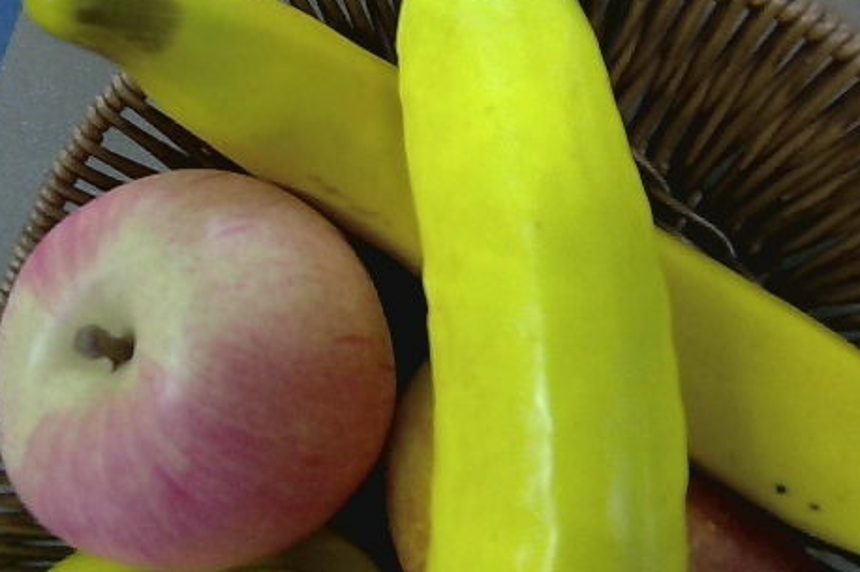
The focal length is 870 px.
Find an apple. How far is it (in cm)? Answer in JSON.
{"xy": [190, 361], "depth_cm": 15.6}
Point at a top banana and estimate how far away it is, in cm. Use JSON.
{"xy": [545, 295], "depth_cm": 13.5}
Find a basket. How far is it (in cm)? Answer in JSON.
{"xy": [772, 14], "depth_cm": 17.6}
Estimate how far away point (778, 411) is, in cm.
15.9
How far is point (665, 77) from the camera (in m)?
0.200
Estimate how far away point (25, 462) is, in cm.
16.7
